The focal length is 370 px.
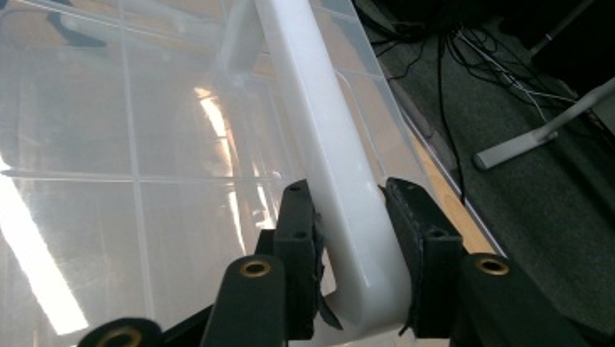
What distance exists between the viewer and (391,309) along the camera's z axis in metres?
0.079

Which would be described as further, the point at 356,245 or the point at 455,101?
the point at 455,101

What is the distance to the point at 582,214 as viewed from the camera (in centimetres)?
139.3

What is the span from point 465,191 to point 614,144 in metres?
0.906

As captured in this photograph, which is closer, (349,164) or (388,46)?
(349,164)

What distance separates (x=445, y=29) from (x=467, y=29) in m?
0.210

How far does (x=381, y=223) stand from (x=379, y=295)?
17mm

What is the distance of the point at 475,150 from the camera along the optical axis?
4.573 ft

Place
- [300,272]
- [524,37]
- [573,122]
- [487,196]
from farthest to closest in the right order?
1. [524,37]
2. [573,122]
3. [487,196]
4. [300,272]

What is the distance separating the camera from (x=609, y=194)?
4.892ft

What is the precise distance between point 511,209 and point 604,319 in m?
0.463

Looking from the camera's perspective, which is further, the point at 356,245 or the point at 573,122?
the point at 573,122

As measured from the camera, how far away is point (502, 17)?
1.851m

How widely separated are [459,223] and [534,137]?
4.357ft

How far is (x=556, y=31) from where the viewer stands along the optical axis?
5.430 feet

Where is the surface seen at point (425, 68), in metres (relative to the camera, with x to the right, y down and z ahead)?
(0.498, -0.443, 1.534)

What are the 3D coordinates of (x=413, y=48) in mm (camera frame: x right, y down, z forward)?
(460, -542, 1576)

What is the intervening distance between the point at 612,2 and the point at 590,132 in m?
0.548

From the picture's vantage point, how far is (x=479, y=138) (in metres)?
1.427

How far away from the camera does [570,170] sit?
1.490 metres

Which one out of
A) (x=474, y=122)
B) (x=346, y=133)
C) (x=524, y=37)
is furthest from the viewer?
(x=524, y=37)

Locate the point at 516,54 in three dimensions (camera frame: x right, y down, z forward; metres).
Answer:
(1.026, -0.583, 1.764)

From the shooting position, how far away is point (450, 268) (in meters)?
0.074
